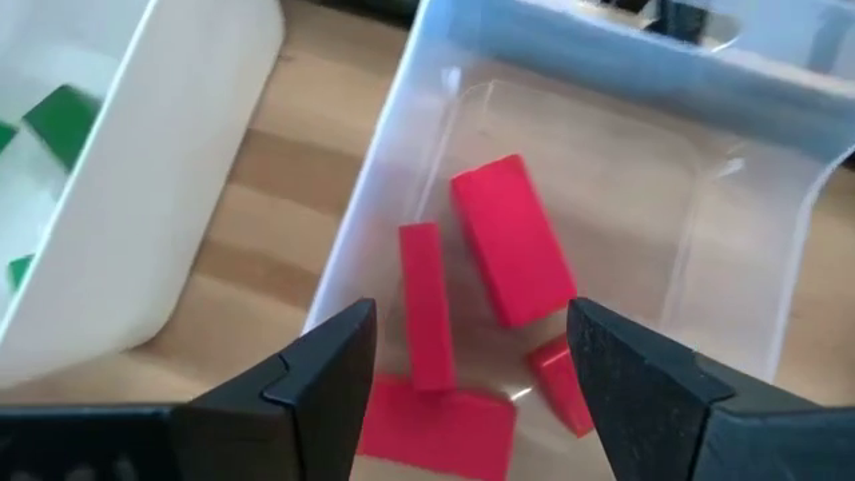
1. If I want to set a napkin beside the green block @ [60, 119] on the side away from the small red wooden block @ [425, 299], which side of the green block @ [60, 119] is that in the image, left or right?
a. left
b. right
a. left
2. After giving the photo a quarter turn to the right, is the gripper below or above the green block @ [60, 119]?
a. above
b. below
b. below
